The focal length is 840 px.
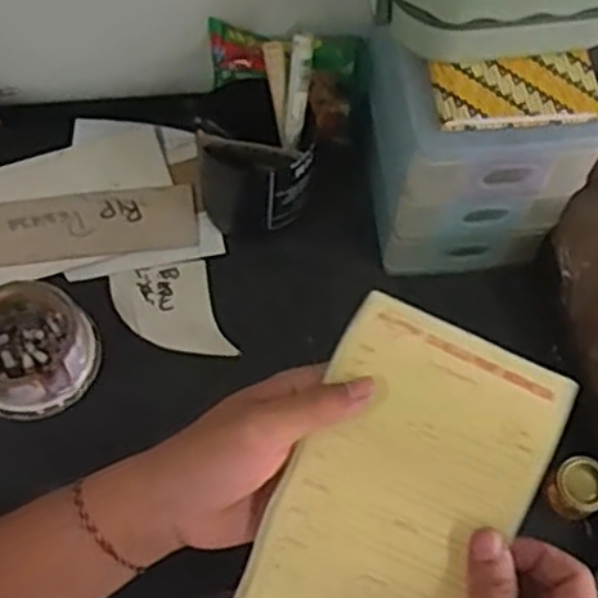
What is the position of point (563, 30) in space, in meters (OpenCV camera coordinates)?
(0.174, -0.176, 0.545)

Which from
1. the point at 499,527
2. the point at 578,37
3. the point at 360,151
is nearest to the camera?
the point at 499,527

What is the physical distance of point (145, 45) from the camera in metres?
0.75

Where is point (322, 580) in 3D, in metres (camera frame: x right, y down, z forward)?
(0.011, 0.138, 0.410)

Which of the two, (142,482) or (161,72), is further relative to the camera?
(161,72)

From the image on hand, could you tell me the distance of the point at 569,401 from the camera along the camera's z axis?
39.4 centimetres

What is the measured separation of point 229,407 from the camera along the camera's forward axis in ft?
1.34

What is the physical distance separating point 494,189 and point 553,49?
10.4 cm

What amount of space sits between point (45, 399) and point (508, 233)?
15.10 inches

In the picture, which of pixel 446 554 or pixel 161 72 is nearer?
pixel 446 554

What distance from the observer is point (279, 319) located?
720 mm

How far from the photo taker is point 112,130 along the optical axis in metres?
0.77

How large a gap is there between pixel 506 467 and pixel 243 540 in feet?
0.46

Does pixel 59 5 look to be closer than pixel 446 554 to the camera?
No

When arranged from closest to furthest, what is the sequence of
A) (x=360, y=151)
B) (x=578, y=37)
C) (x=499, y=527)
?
(x=499, y=527) → (x=578, y=37) → (x=360, y=151)

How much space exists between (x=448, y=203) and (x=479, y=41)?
0.400 ft

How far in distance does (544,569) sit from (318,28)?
1.557ft

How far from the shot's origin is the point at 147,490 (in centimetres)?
40.8

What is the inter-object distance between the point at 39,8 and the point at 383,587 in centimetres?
56.3

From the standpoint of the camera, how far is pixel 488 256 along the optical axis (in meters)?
0.70

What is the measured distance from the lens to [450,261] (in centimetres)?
70.4

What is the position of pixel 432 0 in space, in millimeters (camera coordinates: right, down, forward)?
(84, -188, 526)

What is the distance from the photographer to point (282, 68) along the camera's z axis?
65.6cm
